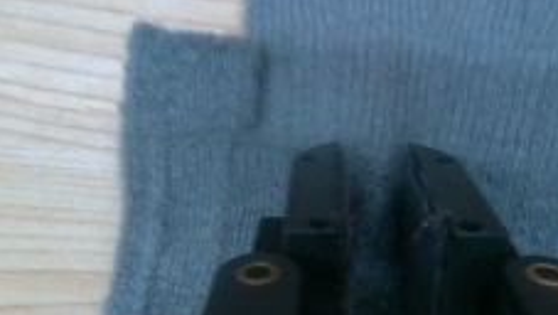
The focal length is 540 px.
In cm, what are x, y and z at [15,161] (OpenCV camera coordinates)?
(-6.5, 0.1, 13.8)

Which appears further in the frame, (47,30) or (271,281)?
(47,30)

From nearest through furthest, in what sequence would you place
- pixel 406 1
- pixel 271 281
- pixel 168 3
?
pixel 271 281 < pixel 406 1 < pixel 168 3

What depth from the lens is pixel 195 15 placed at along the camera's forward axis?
0.148 metres

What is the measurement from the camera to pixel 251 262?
74 mm

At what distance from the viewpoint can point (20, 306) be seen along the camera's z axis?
0.123 metres

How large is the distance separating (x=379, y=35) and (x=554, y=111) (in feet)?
0.131

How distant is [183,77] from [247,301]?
0.228 ft

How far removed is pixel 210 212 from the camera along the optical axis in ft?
0.349

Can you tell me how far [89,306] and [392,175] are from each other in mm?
71

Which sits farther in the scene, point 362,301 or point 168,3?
point 168,3

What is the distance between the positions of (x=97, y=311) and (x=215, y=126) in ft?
0.148

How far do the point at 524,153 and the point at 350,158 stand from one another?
1.36 inches

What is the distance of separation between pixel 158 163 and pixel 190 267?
24 mm

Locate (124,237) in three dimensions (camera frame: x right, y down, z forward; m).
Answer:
(-0.033, 0.017, 0.117)

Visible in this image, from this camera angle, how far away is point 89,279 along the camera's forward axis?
0.404ft

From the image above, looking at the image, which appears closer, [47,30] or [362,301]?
[362,301]

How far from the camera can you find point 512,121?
10.5 centimetres

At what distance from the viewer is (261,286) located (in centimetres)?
6.8

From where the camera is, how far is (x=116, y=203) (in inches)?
4.94

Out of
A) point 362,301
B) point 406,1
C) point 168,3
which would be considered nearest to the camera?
point 362,301

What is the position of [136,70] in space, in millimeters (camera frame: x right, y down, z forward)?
(-34, -21, 132)

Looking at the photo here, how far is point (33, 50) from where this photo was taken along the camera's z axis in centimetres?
15.0
